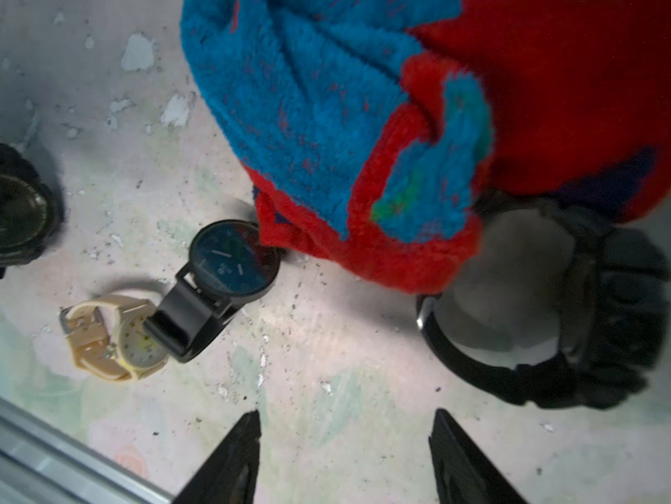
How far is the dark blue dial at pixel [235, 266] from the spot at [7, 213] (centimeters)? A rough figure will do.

14

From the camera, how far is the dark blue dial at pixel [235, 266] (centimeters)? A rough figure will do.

13

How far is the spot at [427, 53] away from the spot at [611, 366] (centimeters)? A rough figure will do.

10

